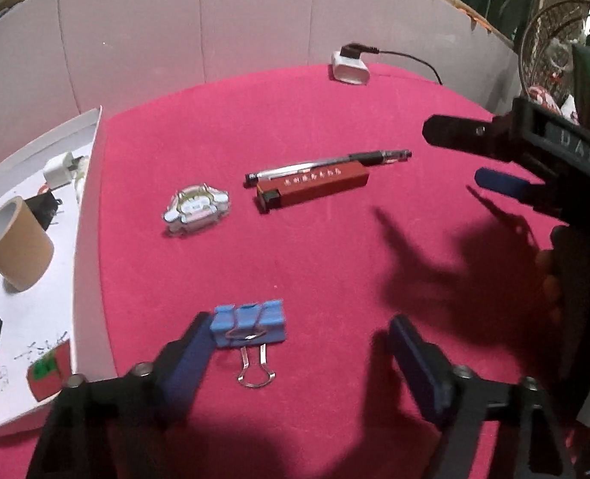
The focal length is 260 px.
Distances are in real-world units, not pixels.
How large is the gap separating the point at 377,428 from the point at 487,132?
0.458 feet

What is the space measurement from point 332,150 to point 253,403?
0.642 feet

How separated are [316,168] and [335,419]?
0.160m

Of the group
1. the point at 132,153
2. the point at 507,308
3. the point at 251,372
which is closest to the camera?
the point at 251,372

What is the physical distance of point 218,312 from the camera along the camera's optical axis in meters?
0.111

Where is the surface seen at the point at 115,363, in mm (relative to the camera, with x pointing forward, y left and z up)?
(99, 91, -61)

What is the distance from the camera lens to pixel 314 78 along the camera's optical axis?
13.88 inches

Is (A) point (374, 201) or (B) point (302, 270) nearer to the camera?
(B) point (302, 270)

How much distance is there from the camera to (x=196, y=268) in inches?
5.41

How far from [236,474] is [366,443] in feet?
0.187

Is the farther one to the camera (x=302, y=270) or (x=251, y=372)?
(x=302, y=270)

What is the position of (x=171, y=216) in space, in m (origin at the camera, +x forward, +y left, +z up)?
(0.143, 0.072, 0.014)

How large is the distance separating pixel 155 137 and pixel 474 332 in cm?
30.9

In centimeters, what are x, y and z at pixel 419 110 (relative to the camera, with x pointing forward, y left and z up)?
(30.3, -16.7, 17.8)

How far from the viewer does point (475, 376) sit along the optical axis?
60mm

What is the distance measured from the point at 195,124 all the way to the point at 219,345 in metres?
0.225

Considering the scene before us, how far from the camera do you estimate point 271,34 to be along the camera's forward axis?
0.331 m

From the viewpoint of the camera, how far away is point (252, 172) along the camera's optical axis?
0.629ft

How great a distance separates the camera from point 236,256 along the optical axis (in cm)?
14.3

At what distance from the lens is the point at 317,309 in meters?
0.126

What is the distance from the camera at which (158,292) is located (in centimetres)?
12.7

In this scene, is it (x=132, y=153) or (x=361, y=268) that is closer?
(x=361, y=268)

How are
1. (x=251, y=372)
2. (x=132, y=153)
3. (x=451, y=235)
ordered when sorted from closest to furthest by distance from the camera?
(x=251, y=372) < (x=451, y=235) < (x=132, y=153)
